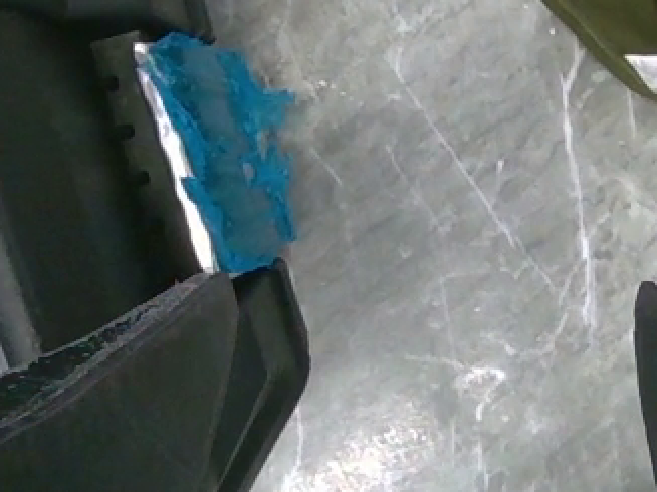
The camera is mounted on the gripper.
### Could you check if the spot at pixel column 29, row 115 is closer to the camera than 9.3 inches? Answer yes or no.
yes

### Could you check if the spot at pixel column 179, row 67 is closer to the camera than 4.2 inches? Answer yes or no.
no

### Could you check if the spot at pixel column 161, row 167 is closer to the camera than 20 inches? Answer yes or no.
yes

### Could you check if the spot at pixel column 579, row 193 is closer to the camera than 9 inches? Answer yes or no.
no

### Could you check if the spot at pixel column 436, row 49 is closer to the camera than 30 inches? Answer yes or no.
yes

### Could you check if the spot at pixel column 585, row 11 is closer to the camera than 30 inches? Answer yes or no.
yes

